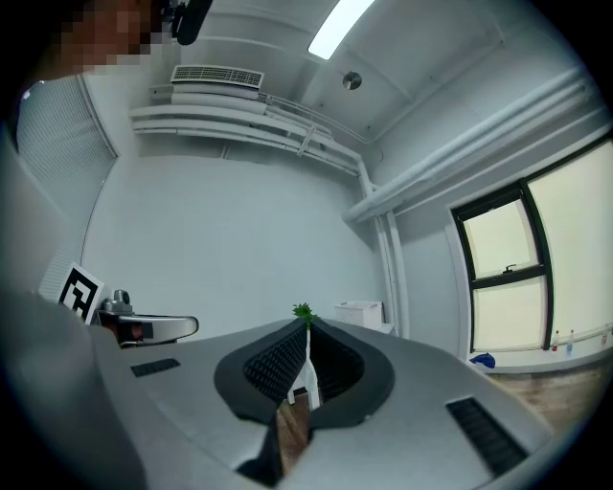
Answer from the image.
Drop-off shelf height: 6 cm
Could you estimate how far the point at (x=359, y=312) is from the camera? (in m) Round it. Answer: 1.0 metres.
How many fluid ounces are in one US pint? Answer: There are 16 US fluid ounces in one US pint.
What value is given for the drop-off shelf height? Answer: 6 cm
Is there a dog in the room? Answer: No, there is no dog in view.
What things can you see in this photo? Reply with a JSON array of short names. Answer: ["gripper", "green leafy sprig", "window", "ceiling light", "white pipes", "air vent", "black and white marker", "white box", "dark blue item", "bottles"]
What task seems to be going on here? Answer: The gripper seems to be holding or handling something with a green leafy top.
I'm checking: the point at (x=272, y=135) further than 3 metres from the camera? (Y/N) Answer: N.
